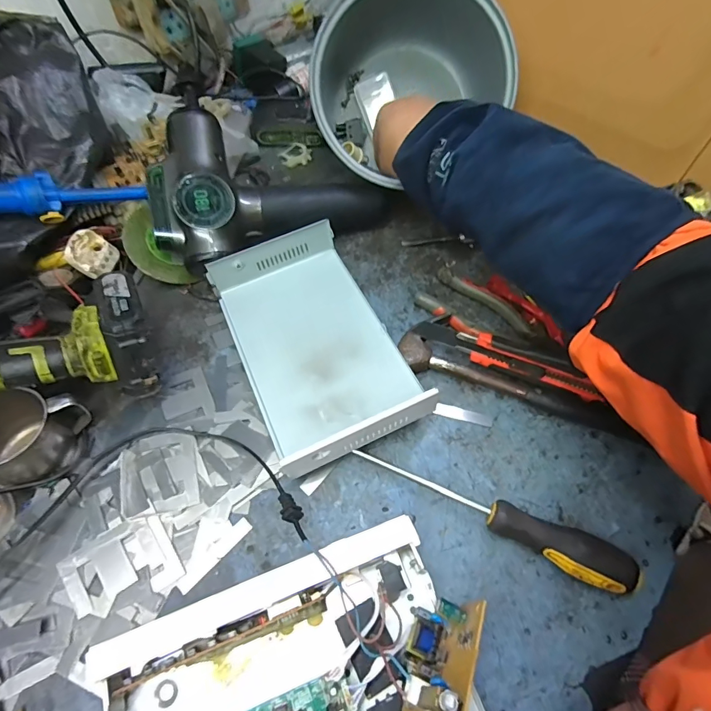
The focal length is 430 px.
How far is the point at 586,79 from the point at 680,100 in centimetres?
9.7

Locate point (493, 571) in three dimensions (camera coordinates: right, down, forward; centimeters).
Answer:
(10.7, 16.8, 33.7)

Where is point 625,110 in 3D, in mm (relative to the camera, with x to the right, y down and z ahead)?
(290, -263, 466)

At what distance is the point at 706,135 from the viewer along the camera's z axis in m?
0.42

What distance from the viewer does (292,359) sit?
0.41 meters

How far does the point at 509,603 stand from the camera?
326mm

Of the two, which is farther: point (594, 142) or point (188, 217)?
point (594, 142)

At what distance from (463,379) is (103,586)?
33.8cm

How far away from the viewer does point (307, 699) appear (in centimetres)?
28.1

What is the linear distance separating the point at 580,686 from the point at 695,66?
1.745ft

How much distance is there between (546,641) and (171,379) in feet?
1.25

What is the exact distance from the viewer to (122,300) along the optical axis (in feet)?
1.19

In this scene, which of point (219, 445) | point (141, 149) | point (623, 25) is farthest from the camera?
point (141, 149)

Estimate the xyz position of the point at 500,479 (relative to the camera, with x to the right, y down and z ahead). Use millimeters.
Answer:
(124, 106, 373)

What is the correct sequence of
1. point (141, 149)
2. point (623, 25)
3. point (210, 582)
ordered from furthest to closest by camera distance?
point (141, 149) > point (623, 25) > point (210, 582)

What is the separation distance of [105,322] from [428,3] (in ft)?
1.48

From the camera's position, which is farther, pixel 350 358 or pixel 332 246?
pixel 332 246

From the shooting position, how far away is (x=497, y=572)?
1.105ft

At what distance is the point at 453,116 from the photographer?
1.253 ft

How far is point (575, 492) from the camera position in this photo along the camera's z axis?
1.205 feet

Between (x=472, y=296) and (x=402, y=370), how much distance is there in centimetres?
13.5

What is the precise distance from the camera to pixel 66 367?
0.34 m

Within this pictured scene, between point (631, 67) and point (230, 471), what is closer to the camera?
point (230, 471)
